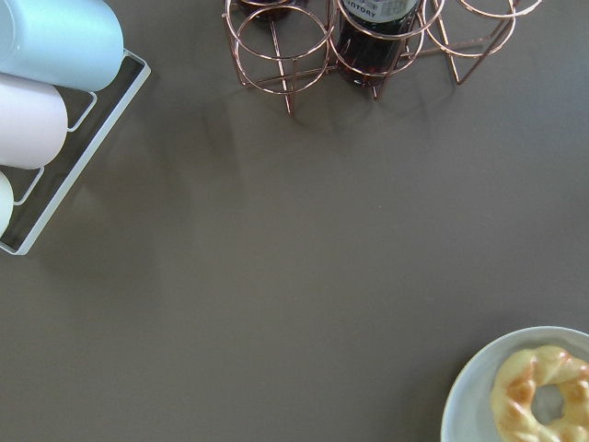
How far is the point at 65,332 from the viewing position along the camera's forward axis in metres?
0.41

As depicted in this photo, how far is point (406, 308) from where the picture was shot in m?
0.42

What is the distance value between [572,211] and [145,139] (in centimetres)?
43.8

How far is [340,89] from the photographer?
44.5 centimetres

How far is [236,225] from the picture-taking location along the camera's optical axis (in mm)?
424

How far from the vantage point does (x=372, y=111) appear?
17.42 inches

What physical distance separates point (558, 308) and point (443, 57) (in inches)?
11.01

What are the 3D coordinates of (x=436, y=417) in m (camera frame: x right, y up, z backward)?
(0.134, -0.183, -0.403)

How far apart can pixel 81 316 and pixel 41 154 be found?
0.16m

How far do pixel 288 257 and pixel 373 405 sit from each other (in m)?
0.16

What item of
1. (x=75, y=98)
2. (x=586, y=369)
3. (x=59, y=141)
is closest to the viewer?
(x=59, y=141)

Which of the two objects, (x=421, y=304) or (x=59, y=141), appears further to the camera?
(x=421, y=304)

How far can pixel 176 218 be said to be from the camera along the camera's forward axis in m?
0.42

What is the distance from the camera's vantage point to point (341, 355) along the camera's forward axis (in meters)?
0.41

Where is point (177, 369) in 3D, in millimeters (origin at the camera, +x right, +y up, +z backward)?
(-111, -138, -405)

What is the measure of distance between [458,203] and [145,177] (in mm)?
315

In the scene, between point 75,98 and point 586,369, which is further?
point 75,98

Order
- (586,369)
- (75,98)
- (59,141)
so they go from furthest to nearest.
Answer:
1. (75,98)
2. (586,369)
3. (59,141)

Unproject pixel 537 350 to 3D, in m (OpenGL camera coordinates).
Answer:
(0.224, -0.117, -0.393)

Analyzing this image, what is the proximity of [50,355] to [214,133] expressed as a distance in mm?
267

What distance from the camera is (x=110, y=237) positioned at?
0.42 metres

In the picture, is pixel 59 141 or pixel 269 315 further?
pixel 269 315

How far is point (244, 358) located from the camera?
16.02 inches
